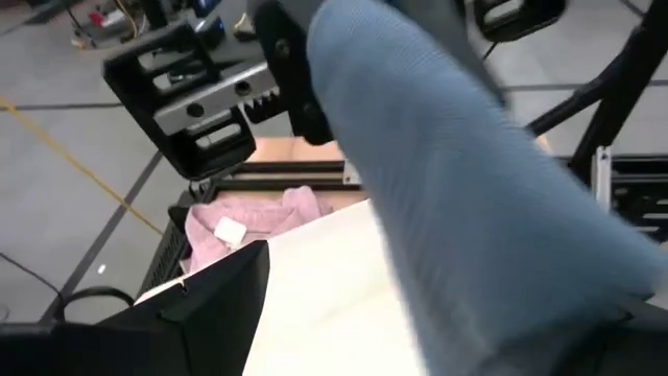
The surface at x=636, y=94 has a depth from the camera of 0.499 m.
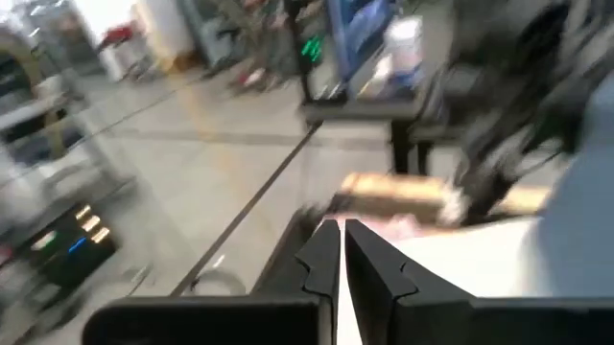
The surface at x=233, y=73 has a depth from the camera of 5.727 m.
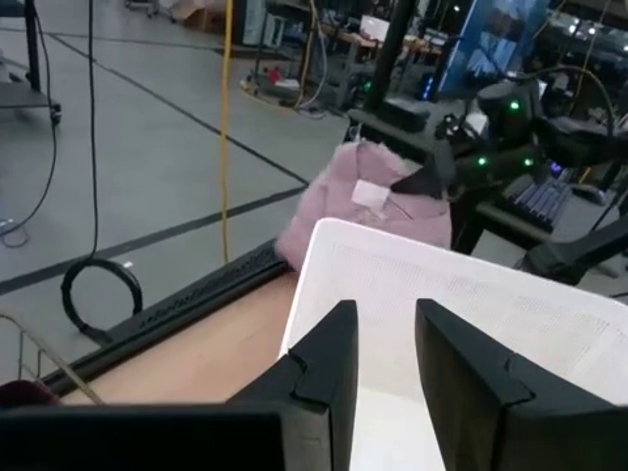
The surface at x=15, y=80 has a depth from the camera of 3.130 m.
